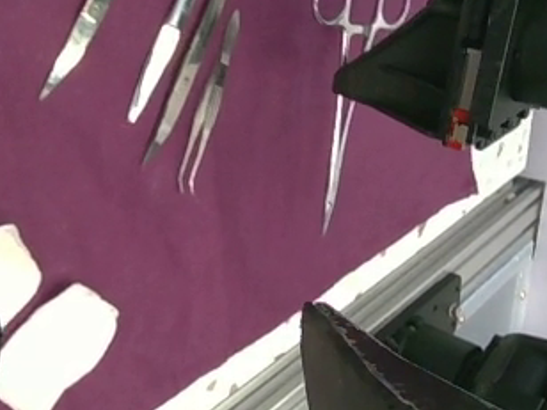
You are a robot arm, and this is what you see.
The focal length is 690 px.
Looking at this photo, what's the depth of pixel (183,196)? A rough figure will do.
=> 0.37 meters
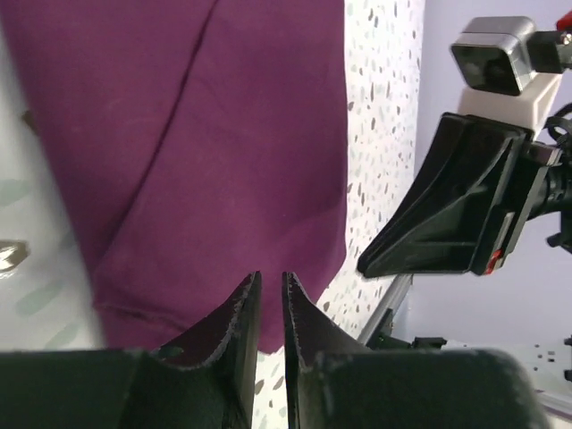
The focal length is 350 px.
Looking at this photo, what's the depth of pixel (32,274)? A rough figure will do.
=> 0.16 meters
